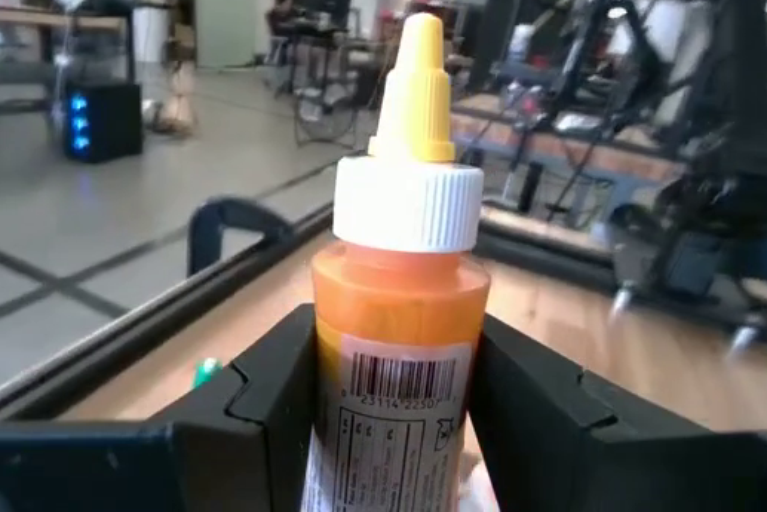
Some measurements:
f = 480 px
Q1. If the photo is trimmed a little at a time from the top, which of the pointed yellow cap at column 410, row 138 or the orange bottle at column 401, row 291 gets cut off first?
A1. the pointed yellow cap

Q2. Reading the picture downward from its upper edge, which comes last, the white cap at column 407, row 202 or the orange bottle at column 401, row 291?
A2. the orange bottle

